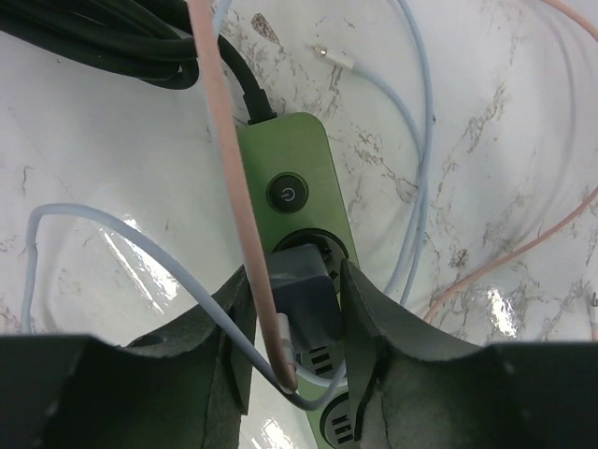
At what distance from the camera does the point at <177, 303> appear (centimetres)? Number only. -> 18.5
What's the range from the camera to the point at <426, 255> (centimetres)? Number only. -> 21.1
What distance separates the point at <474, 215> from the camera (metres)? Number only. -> 0.212
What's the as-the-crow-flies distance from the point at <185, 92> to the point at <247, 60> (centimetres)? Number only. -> 3.2
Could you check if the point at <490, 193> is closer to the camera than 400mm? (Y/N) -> Y
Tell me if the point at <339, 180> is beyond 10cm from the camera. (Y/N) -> Y
